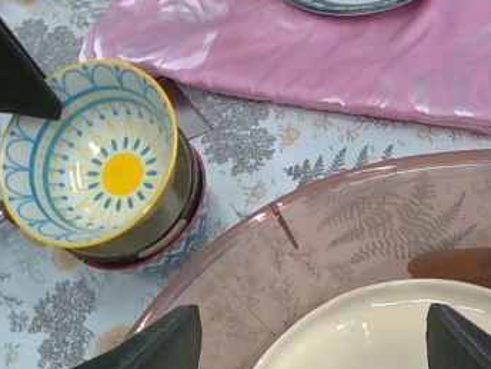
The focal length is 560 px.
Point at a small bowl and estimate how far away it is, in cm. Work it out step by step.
Pixel: (86, 175)
Endpoints: (88, 62), (88, 246)
Span in pixels = 246 - 62 = 184 px
True span ~ 12.0 cm
Depth = focal length * true span / span in pixels = 560 * 12.0 / 184 = 36.5 cm
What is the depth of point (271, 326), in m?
0.31
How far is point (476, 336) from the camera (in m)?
0.12
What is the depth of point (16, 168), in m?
0.35
